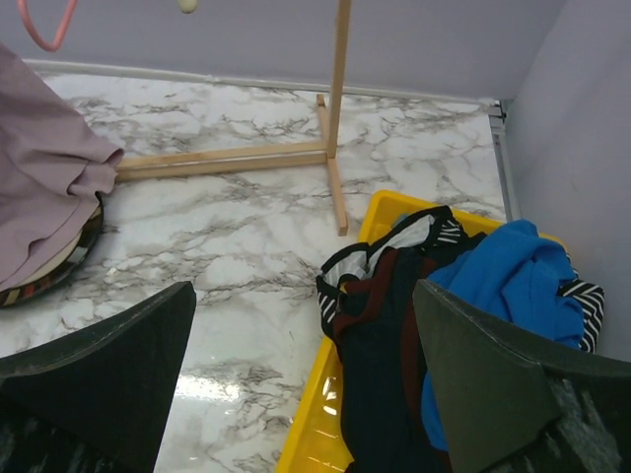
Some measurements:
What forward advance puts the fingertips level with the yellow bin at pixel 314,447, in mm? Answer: 12 millimeters or so.
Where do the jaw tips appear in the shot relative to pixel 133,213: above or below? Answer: The jaw tips appear below pixel 133,213 in the shot.
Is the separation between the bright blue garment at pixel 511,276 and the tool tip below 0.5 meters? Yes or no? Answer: Yes
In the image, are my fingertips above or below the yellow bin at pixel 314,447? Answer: In the image, the fingertips are above the yellow bin at pixel 314,447.
